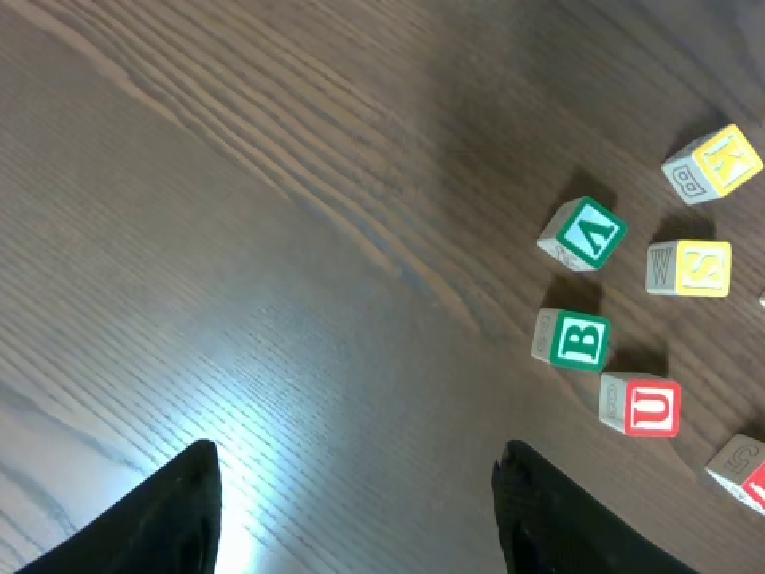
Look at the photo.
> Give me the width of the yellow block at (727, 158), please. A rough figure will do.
Around 0.03m.
